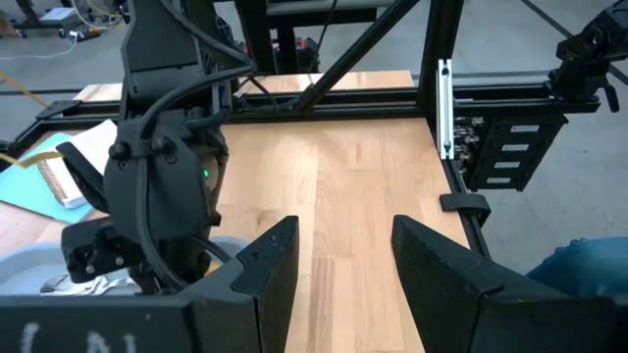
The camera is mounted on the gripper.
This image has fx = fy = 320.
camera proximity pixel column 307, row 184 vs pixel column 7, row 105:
pixel column 307, row 184
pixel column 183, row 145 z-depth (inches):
7.8
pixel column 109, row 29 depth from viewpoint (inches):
139.3
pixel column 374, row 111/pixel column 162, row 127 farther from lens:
pixel column 374, row 111
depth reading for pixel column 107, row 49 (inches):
124.0
